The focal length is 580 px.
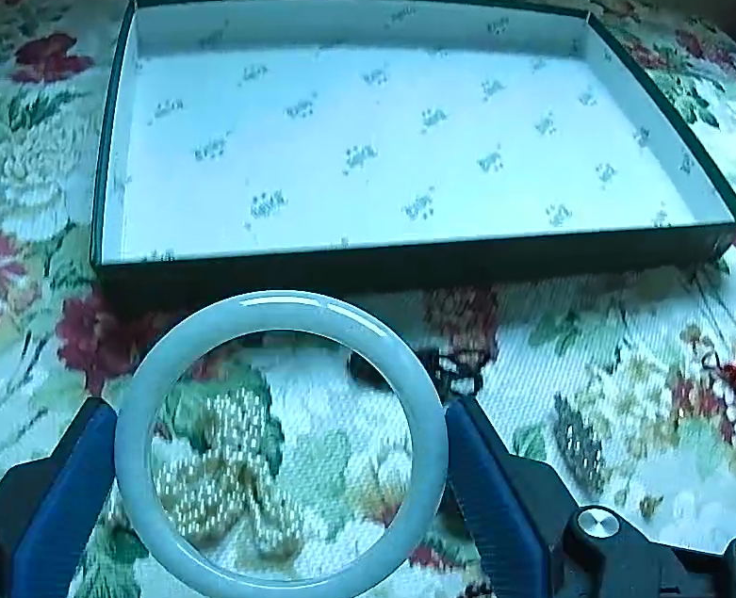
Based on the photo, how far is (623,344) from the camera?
0.26 meters

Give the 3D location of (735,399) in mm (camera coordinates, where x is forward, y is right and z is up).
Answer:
(249, 188, -53)

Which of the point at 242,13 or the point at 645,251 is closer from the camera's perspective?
the point at 645,251

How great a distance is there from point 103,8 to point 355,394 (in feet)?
1.22

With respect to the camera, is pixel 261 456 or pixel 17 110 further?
pixel 17 110

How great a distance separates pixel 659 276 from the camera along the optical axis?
0.935 ft

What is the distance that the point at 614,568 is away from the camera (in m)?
0.07

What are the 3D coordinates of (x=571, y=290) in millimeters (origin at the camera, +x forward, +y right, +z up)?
(270, 99, 3)

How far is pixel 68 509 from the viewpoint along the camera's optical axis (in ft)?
0.27

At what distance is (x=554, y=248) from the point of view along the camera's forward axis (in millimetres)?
245

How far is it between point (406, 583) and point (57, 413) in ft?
0.47

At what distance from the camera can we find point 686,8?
648 mm

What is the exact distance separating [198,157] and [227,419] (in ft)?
0.48

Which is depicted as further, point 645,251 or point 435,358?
point 645,251

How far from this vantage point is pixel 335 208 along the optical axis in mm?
270

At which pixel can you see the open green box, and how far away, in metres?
(397, 258), 0.226 metres

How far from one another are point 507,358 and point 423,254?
0.06m

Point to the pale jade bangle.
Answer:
(281, 451)

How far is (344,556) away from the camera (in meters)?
0.19

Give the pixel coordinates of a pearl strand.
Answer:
[222,475]
